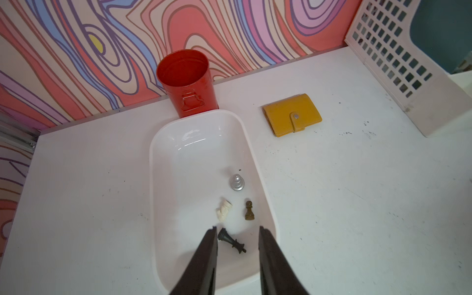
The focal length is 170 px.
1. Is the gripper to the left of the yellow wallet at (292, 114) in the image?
yep
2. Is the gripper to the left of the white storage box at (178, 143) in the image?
nope
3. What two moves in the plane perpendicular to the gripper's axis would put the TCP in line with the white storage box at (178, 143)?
left 11 centimetres / down 6 centimetres
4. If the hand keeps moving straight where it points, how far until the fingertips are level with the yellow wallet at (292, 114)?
27 centimetres
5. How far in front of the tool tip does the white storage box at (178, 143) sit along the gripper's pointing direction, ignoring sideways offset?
23 centimetres
